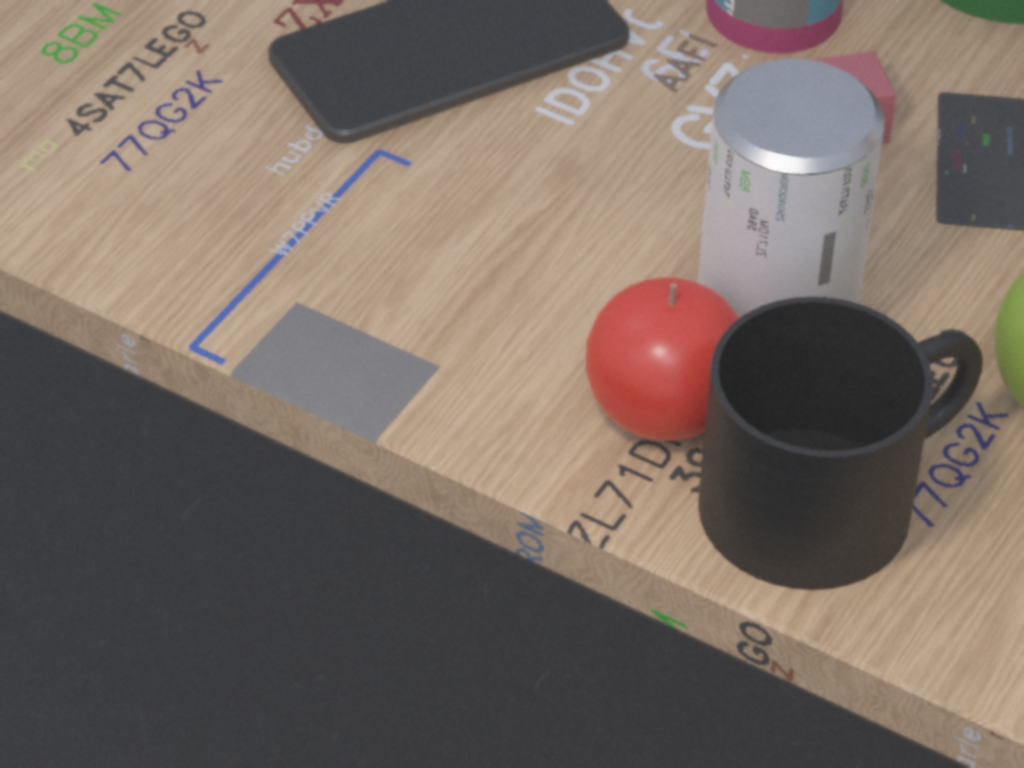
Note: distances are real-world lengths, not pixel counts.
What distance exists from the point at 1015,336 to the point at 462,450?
0.222 m

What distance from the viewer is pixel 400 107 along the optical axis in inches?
53.01

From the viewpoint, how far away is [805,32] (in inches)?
54.45

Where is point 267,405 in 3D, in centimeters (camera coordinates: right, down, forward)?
(-9.9, 0.9, 124.5)

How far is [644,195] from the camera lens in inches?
52.05

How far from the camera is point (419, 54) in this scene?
1.371 meters

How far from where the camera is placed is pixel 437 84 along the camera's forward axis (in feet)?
4.454

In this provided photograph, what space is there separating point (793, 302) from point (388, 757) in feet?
3.040

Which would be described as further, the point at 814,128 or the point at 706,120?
the point at 706,120

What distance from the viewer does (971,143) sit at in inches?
53.08

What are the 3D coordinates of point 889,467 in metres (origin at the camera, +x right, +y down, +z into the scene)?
(0.139, 0.031, 1.132)

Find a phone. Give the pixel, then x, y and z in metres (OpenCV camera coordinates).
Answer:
[434, 57], at (-0.035, -0.146, 1.370)

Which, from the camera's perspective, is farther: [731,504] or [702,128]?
[702,128]

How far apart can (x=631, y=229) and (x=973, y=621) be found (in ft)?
0.809

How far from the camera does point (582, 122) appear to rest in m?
1.354

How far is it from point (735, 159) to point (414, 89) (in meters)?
0.230

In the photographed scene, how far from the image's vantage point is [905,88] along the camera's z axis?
4.508ft
